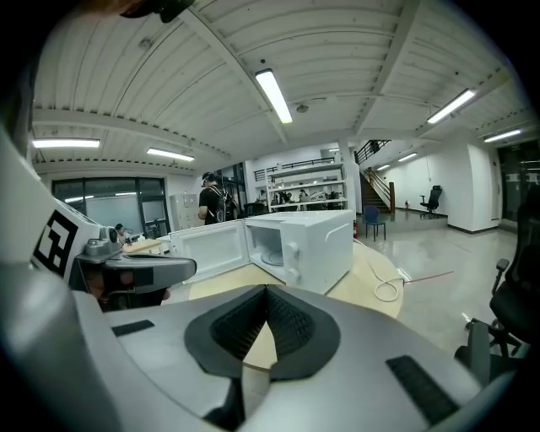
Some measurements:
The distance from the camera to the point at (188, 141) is 2.45 m.
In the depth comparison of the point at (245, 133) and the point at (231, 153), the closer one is the point at (245, 133).
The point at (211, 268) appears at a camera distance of 0.57 m.
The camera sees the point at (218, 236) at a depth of 0.59 m.
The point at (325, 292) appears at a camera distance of 0.36 m.
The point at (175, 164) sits 3.44 m from the camera.
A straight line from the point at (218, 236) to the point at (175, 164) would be 4.37 m long.
